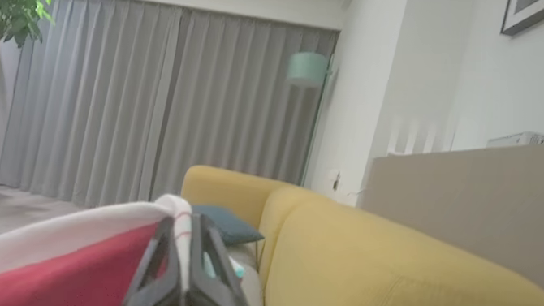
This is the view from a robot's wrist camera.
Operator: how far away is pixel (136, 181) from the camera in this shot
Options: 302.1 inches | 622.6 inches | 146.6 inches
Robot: 146.6 inches
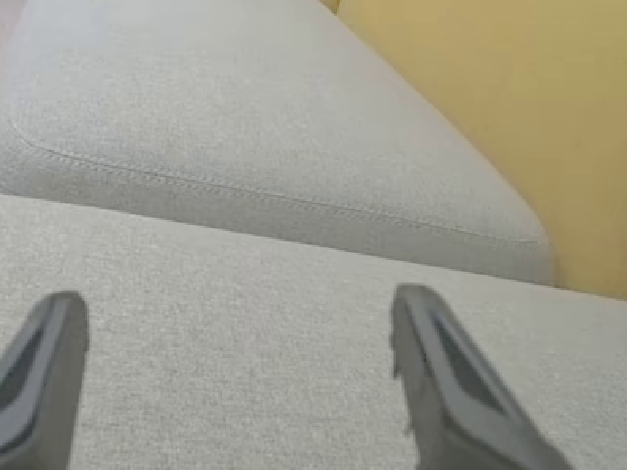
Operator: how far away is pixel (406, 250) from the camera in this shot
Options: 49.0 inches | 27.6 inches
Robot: 27.6 inches
